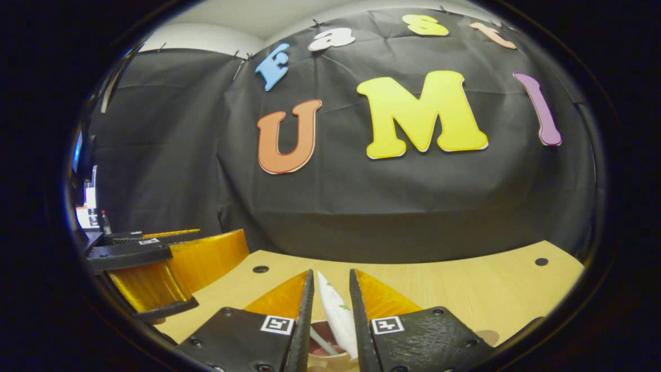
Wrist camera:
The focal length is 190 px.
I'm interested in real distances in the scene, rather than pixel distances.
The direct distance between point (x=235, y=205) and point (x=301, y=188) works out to 15 inches.
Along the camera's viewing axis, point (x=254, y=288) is 14 inches out.
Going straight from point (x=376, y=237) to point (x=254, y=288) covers 14 inches.
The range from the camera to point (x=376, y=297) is 4 inches.
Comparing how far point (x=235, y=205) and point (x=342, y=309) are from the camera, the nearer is point (x=342, y=309).
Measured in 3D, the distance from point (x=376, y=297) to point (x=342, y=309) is 1 inch.
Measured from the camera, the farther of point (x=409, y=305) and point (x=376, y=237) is point (x=376, y=237).
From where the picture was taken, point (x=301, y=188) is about 22 inches away.
